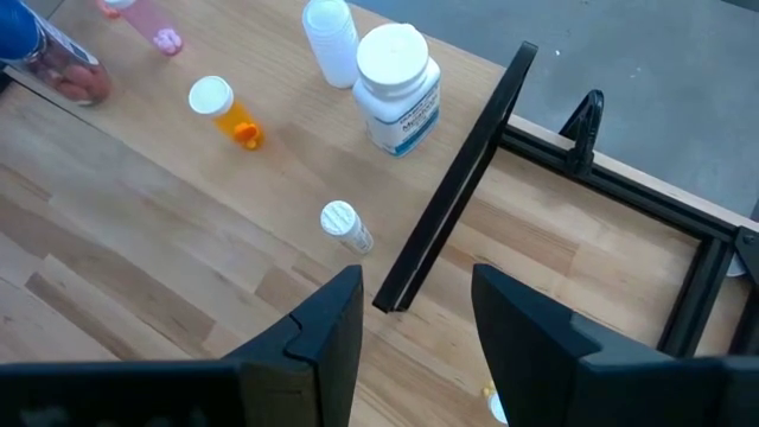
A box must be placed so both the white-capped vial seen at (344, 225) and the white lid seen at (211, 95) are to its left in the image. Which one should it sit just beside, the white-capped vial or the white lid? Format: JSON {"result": "the white-capped vial"}
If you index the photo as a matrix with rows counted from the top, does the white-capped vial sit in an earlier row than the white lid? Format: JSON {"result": "no"}
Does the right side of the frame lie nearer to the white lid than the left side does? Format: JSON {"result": "no"}
